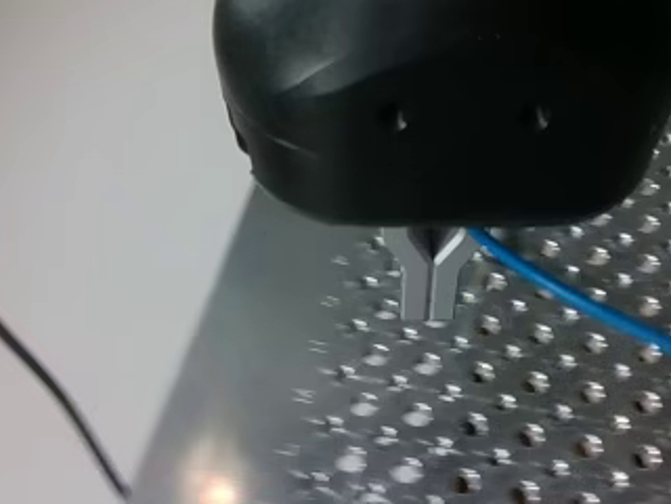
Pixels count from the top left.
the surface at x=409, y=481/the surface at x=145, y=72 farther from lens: The surface at x=145, y=72.
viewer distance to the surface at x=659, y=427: 218 mm.
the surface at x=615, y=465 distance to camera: 213 mm.
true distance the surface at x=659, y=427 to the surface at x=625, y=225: 87 mm.
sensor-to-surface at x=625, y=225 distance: 264 mm.
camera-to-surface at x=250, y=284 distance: 265 mm.
